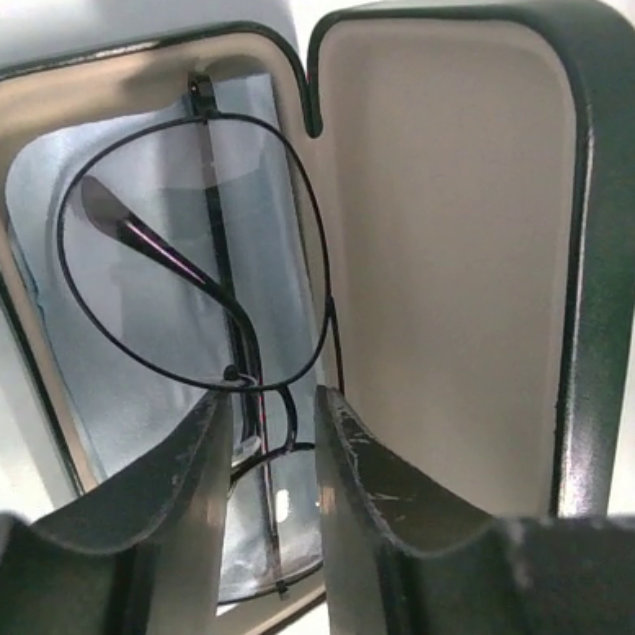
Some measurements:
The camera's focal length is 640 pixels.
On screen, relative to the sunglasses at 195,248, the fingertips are lower.
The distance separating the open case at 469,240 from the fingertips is 6.6 centimeters.
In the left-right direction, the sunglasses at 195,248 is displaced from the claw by 1.6 centimeters to the left.
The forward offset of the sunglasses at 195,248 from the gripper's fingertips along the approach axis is 1.7 centimeters.
